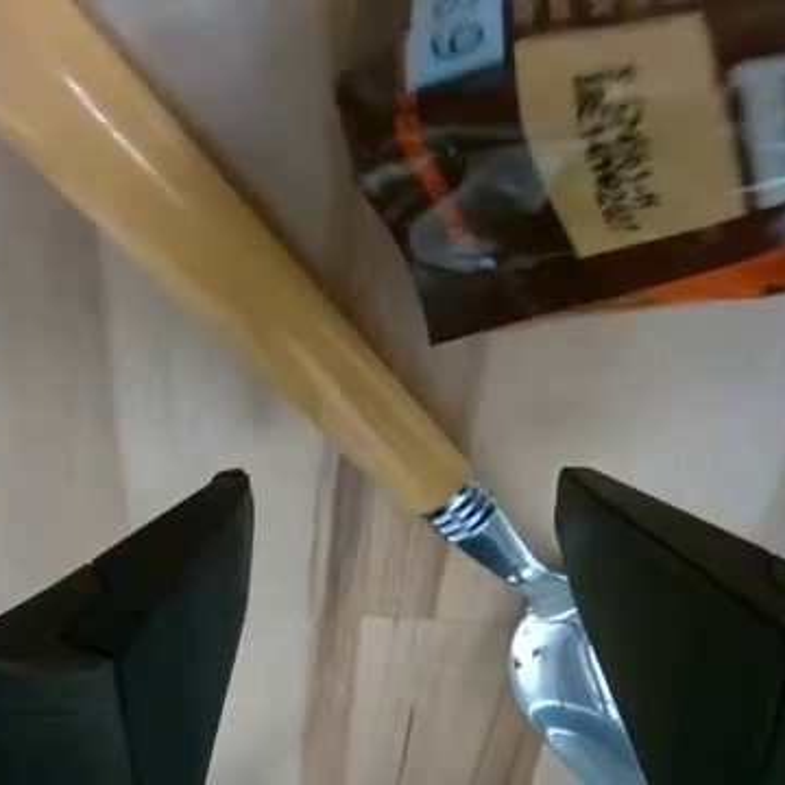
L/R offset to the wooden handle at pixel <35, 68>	Left 2.0 inches.
